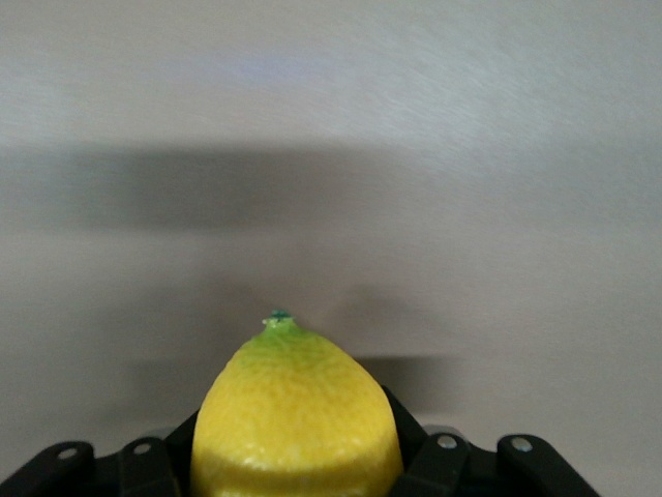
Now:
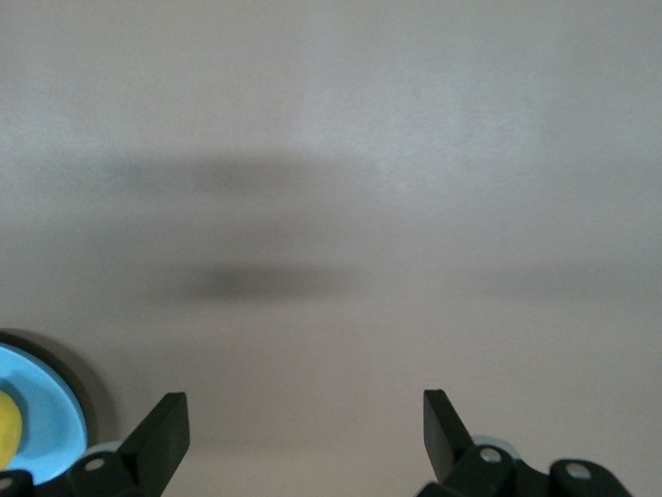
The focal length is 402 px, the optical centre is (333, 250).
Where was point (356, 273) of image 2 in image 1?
[242, 101]
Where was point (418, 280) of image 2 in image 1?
[406, 119]
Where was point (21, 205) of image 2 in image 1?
out of view
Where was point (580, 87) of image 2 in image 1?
out of view
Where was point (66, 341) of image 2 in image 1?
out of view
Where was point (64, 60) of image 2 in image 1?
out of view
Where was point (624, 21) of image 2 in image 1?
out of view
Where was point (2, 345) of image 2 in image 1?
out of view
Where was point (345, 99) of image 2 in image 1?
out of view
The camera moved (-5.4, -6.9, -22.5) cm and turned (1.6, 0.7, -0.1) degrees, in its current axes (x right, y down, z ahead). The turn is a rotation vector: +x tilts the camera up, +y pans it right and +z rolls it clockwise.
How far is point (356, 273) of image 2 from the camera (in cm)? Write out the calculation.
Same point in image 1: (242, 101)
Lens distortion: small
Corrected for the turn = (242, 101) rotated by (-1.6, -0.7, 0.1) degrees = (238, 113)
Parallax in y = 113 - 273 = -160 px
Pixels from centre = 113 - 250 = -137 px
Depth = (focal length * move down - pixels from centre * move ahead) / parallax = (402 * (-6.9) - (-137) * (-22.5)) / (-160) = (-2773.8 - 3082.5) / (-160) = -5856.3 / (-160) = 36.6 cm
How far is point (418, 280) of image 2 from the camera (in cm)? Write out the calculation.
Same point in image 1: (406, 119)
Lens distortion: small
Corrected for the turn = (406, 119) rotated by (-1.6, -0.7, 0.1) degrees = (401, 132)
Parallax in y = 132 - 280 = -148 px
Pixels from centre = 132 - 250 = -118 px
Depth = (focal length * move down - pixels from centre * move ahead) / parallax = (402 * (-6.9) - (-118) * (-22.5)) / (-148) = (-2773.8 - 2655) / (-148) = -5428.8 / (-148) = 36.7 cm
